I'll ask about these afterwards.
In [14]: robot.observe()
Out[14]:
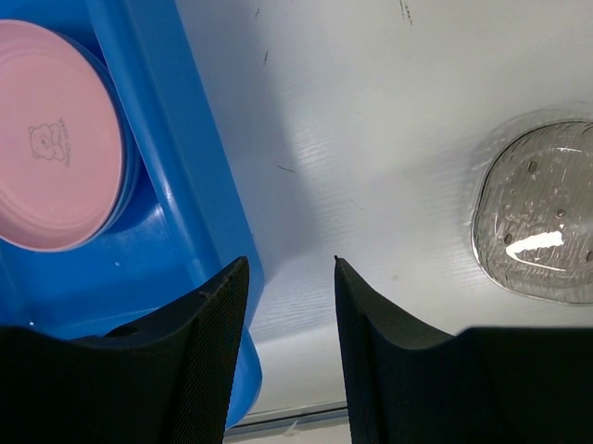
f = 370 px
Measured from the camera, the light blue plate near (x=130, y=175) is 32.0 cm away.
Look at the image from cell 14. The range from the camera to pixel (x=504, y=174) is 29.0 cm.
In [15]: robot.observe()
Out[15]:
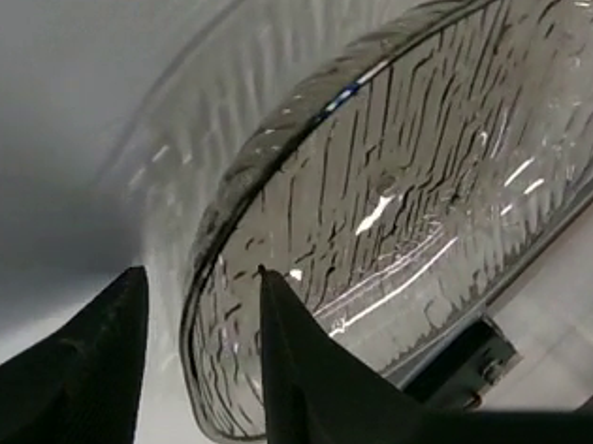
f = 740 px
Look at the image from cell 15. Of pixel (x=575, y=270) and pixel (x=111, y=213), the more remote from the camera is pixel (x=575, y=270).
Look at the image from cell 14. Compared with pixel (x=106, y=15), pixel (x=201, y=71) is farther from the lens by 14.1 cm.
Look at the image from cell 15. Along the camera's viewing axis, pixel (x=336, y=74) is 13.7 cm out.
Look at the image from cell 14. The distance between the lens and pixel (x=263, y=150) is 32.8 cm.
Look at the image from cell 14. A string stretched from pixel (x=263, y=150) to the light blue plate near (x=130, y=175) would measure 11.9 cm.
